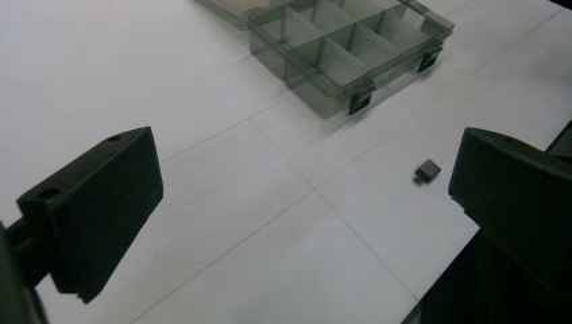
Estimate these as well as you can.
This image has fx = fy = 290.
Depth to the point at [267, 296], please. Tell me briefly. In camera coordinates, the point at [267, 296] has a depth of 19.0cm.
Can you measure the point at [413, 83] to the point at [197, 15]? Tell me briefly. The 3D distance between the point at [413, 83] and the point at [197, 15] comes to 26.9cm.
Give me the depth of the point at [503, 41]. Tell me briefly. From the viewpoint of this photo, the point at [503, 41] is 40.0cm away.
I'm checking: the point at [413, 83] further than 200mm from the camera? yep
